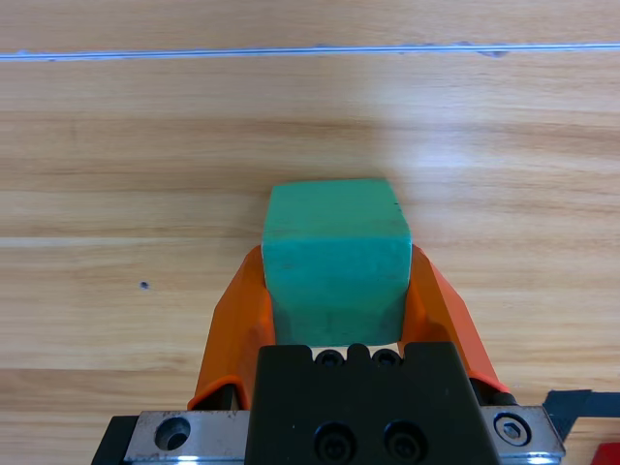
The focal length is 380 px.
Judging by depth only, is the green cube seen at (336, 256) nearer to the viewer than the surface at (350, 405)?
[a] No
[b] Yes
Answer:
[a] No
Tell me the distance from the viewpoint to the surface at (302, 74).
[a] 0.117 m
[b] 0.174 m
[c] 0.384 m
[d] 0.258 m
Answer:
[a] 0.117 m
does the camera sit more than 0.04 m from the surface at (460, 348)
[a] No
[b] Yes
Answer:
[b] Yes
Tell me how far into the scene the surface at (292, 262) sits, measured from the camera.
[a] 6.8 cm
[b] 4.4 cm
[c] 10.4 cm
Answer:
[c] 10.4 cm
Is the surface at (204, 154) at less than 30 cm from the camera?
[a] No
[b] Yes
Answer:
[b] Yes
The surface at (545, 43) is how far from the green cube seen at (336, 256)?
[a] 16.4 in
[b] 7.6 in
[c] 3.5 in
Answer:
[c] 3.5 in
